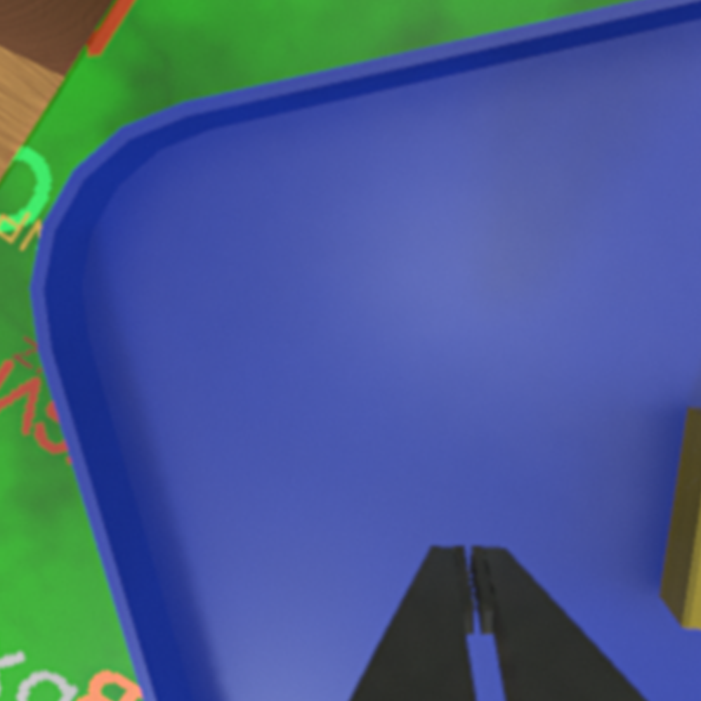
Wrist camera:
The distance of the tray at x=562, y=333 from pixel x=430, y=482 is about 4.2 centimetres.
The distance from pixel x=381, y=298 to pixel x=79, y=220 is 6.0 centimetres.
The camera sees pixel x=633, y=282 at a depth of 13.6 centimetres.
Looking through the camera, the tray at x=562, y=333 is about 13.9 centimetres away.
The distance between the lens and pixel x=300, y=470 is 14.8 centimetres.
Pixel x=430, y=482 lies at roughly 14.6 centimetres from the camera.
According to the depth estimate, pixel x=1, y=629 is 16.3 centimetres from the camera.
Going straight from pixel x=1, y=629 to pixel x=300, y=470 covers 7.7 centimetres.
